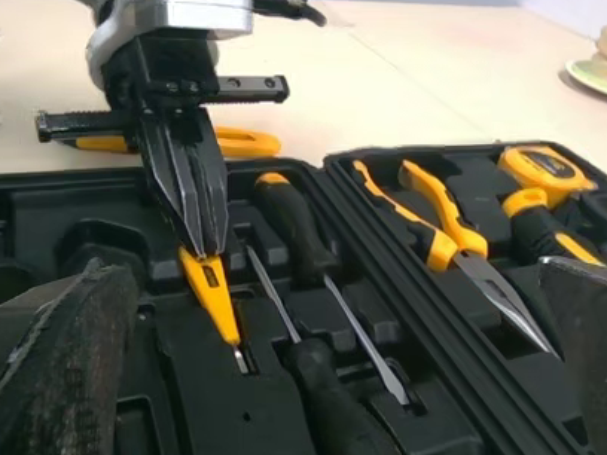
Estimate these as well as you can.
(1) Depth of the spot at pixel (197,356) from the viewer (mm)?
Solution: 221 mm.
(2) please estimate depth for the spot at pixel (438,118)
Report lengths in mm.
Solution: 510 mm.
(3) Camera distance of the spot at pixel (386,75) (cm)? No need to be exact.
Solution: 59 cm.
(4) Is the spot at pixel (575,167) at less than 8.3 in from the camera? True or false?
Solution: False.
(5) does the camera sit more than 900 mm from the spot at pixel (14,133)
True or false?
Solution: False.
